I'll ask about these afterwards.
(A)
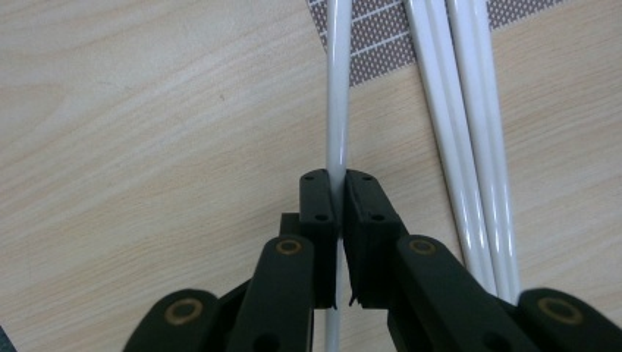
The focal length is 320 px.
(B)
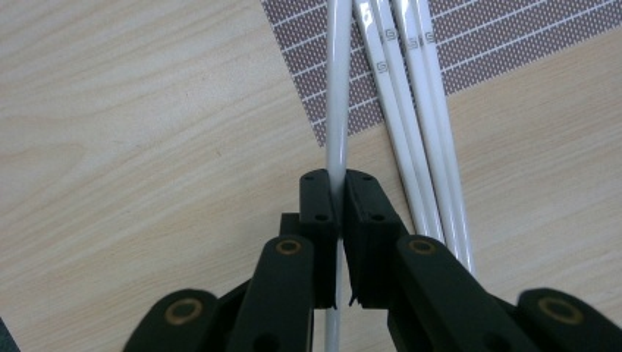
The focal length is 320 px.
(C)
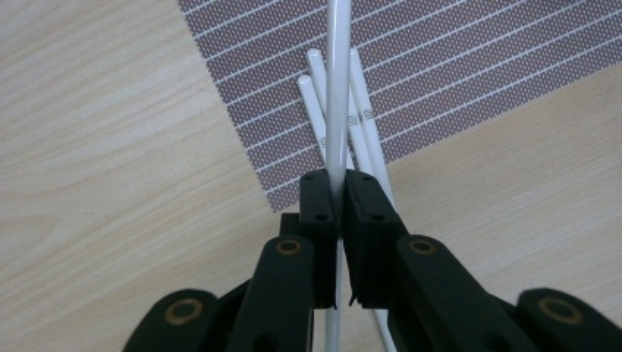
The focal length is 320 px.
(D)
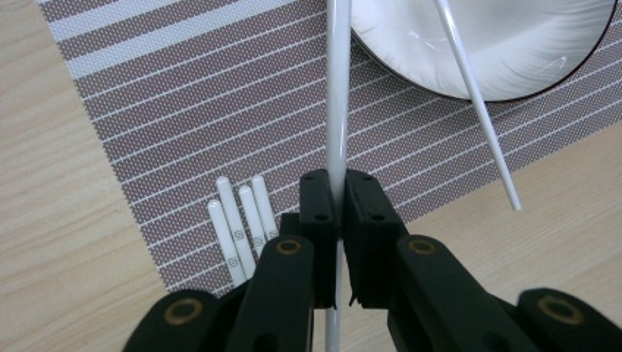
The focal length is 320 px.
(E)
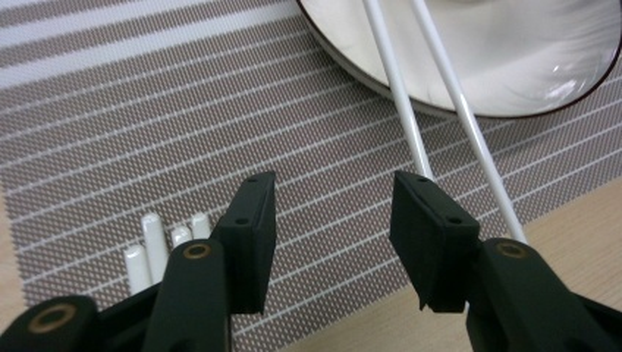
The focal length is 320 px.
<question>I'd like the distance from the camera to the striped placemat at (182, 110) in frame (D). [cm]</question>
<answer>18.1 centimeters.</answer>
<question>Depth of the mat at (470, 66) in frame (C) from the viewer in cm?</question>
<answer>16.9 centimeters.</answer>
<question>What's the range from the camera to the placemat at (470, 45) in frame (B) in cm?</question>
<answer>15.6 centimeters.</answer>
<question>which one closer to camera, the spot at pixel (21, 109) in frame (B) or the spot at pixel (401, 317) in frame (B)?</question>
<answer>The spot at pixel (401, 317) in frame (B).</answer>
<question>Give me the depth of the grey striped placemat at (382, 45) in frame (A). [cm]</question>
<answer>13.5 centimeters.</answer>
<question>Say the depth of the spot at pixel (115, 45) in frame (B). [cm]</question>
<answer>15.4 centimeters.</answer>
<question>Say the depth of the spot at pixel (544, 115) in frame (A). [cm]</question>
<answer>14.1 centimeters.</answer>
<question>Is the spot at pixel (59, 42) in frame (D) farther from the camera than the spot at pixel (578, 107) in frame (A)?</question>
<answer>Yes.</answer>
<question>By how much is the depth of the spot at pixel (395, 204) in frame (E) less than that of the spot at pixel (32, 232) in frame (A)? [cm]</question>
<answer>5.0 centimeters.</answer>
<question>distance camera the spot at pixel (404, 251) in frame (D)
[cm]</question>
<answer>7.0 centimeters.</answer>
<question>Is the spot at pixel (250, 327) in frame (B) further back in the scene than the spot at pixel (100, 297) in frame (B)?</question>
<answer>No.</answer>
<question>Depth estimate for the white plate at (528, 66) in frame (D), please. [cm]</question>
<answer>19.3 centimeters.</answer>
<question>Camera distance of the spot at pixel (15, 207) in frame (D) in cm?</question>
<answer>16.9 centimeters.</answer>
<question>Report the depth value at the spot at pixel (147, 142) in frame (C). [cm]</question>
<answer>16.9 centimeters.</answer>
